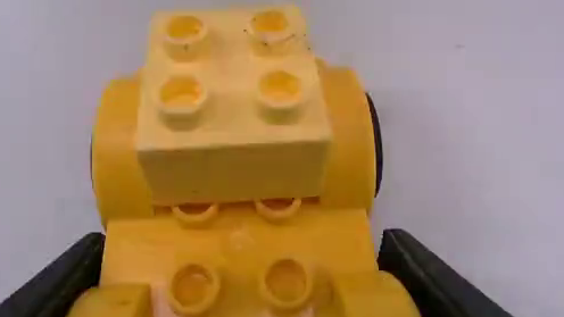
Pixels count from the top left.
> In the wrist camera image, does the gripper need to move up or down to point straight at the pale yellow brick at column 232, row 65?
Up from the camera's view.
> Project the fingertip-to-pale yellow brick at column 232, row 65 vector onto the approach axis: how long is it?
0.8 cm from the fingertips.
> Relative to the gripper, how far over to the left or right is the pale yellow brick at column 232, row 65?
0.4 cm left, approximately.
